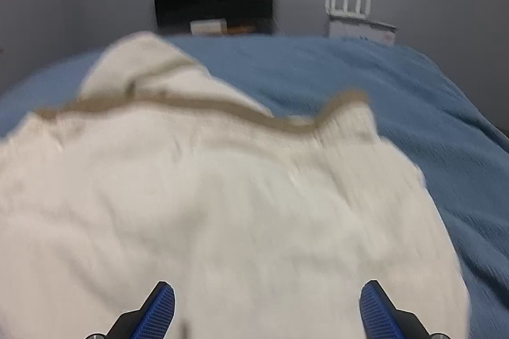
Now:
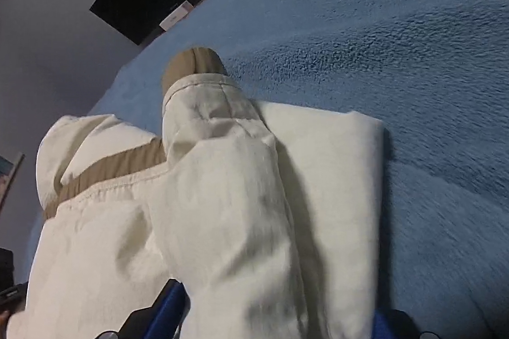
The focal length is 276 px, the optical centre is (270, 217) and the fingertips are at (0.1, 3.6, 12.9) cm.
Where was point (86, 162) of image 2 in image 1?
[200, 92]
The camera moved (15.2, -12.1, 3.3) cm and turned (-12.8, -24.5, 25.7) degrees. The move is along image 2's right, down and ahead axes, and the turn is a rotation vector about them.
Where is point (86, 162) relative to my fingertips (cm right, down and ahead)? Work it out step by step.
In image 1: (200, 92)
Lens distortion: too large to triangulate
Depth by eye ≈ 23.3 cm
Right of the camera ≈ -19.0 cm
Down from the camera ≈ -5.6 cm
Offset = (right, down, depth) − fingertips = (-19.0, -5.6, 23.3) − (0.1, 3.6, 12.9) = (-19.1, -9.2, 10.4) cm
Would the fingertips close on that exact spot? no
